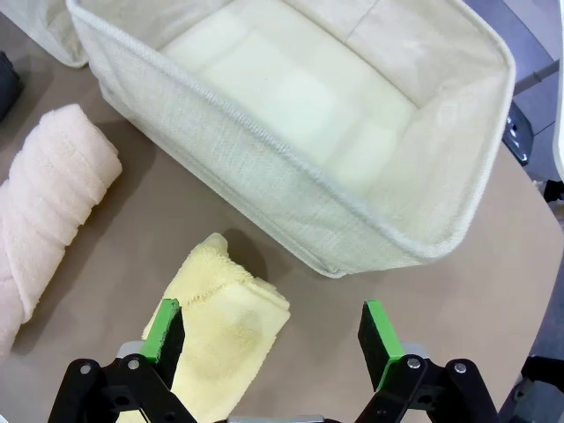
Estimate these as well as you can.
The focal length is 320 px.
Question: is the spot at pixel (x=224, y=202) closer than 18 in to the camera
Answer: yes

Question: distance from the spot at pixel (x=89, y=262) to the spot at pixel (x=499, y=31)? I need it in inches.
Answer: Just about 89.2 in.

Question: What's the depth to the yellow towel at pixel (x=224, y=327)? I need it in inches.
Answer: The camera is 7.0 in from the yellow towel at pixel (x=224, y=327).

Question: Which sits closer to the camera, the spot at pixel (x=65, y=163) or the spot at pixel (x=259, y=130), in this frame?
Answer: Looks like the spot at pixel (x=259, y=130).

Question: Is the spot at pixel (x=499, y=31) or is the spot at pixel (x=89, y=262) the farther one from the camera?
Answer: the spot at pixel (x=499, y=31)

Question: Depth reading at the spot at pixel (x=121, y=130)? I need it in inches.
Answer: That's 9.5 in.

